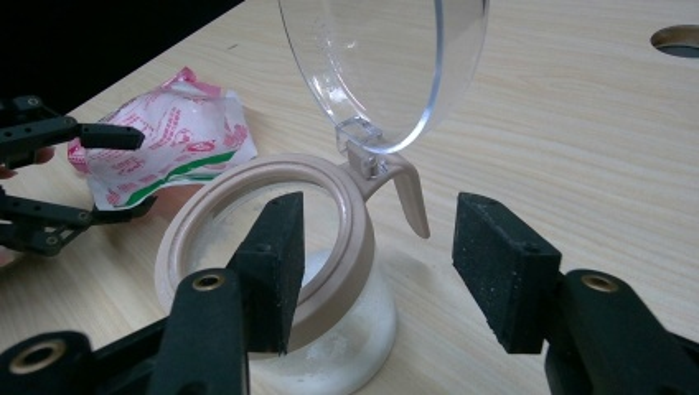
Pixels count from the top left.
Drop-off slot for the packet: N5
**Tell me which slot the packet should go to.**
The packet should go to slot N5.

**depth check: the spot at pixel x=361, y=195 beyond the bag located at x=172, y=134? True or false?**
false

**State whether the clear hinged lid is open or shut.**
Open

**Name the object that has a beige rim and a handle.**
A jar

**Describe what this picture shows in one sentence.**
Black gripper fingers reach around a jar with a beige rim and a clear lid on a light wooden table, while another black gripper holds a pink and white packet.

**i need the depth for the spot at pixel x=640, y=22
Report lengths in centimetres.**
about 30.7 centimetres

